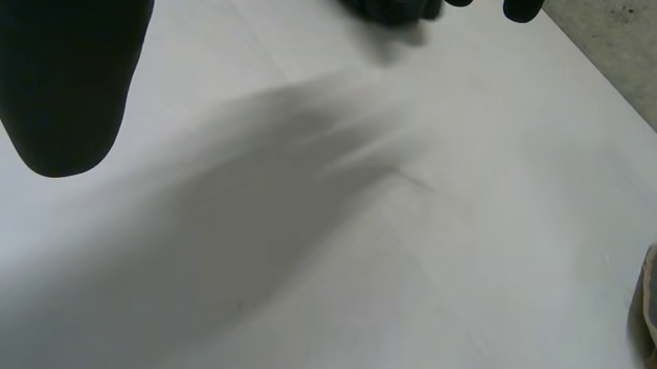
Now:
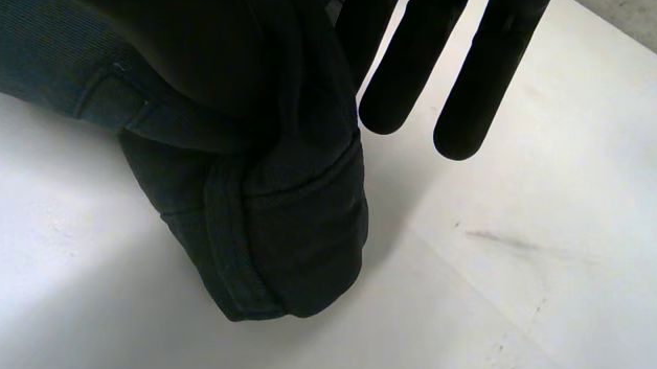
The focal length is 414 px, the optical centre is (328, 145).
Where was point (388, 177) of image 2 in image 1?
[328, 108]
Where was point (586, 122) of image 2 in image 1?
[515, 118]
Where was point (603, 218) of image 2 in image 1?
[494, 185]
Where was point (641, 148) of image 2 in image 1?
[556, 150]
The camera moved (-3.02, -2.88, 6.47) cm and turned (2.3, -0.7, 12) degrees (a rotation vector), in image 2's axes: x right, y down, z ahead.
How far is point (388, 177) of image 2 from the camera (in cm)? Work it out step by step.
Match in image 1: (328, 108)
Lens distortion: small
With the camera's turn undone = (328, 108) rotated by (-2.3, 0.7, -12) degrees = (327, 125)
Shift in x = 327 - 388 = -61 px
Pixels from centre = 327 - 328 = -1 px
Depth = (focal length * move right - pixels from centre * move ahead) / shift = (414 * (-3.02) - (-1) * 6.47) / (-61) = (-1250.28 - (-6.47)) / (-61) = -1243.81 / (-61) = 20.4 cm
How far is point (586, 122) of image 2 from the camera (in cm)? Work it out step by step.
Match in image 1: (515, 118)
Lens distortion: small
With the camera's turn undone = (515, 118) rotated by (-2.3, 0.7, -12) degrees = (512, 96)
Shift in x = 512 - 586 = -74 px
Pixels from centre = 512 - 328 = 184 px
Depth = (focal length * move right - pixels from centre * move ahead) / shift = (414 * (-3.02) - 184 * 6.47) / (-74) = (-1250.28 - 1190.48) / (-74) = -2440.76 / (-74) = 33.0 cm
